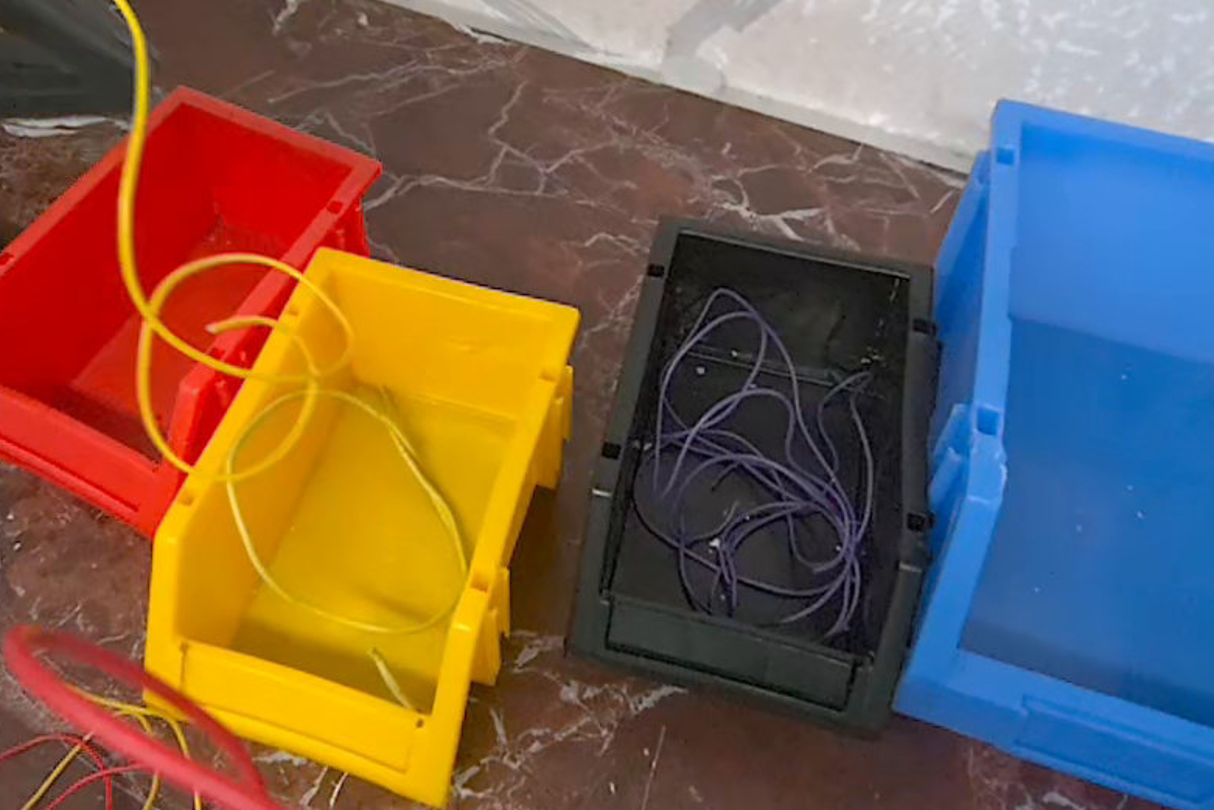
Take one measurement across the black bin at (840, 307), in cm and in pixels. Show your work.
Physical size ≈ 18.1 cm
Edge pixels: (727, 692), (810, 247)
Size in pixels = √((810 − 727)² + (692 − 247)²) = 453 px
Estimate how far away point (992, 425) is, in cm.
36.7
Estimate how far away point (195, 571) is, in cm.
39.8
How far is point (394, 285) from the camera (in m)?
0.451
